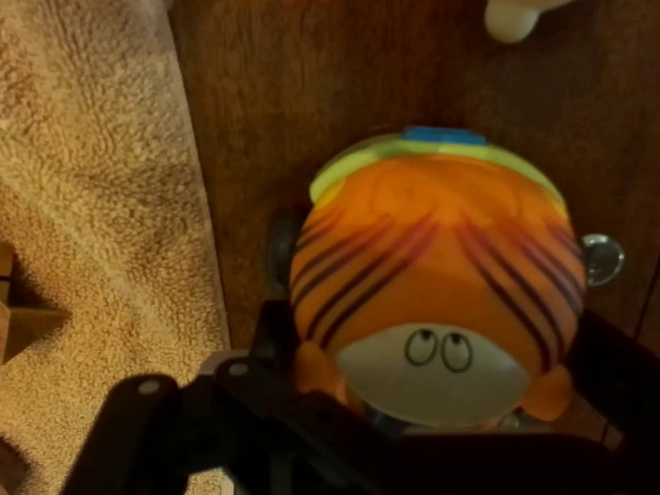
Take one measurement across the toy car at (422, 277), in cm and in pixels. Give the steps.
True size ≈ 7.3 cm
Edges: (292, 259), (582, 300)
Size in pixels = √((582 − 292)² + (300 − 259)²) = 293 px
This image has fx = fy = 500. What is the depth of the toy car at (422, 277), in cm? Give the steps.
Distance = focal length × true size ÷ size in pixels = 500 × 7.3 ÷ 293 = 12.5 cm
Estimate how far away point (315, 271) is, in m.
0.129
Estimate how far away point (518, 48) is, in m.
0.147
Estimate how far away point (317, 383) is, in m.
0.125
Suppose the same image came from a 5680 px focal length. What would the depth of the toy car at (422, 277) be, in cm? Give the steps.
Distance = focal length × true size ÷ size in pixels = 5680 × 7.3 ÷ 293 = 141.5 cm
